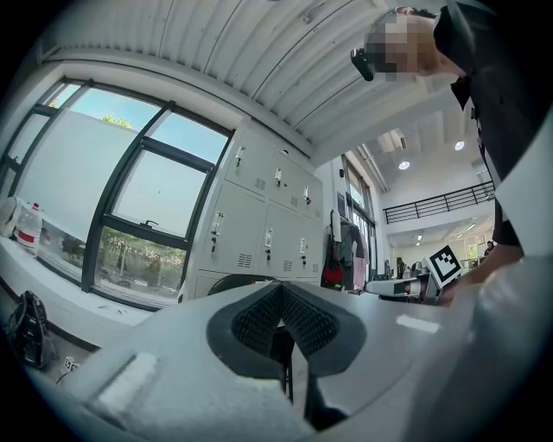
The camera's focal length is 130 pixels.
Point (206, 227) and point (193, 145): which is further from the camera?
point (193, 145)
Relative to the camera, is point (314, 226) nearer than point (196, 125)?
yep
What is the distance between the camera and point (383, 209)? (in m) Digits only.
6.02
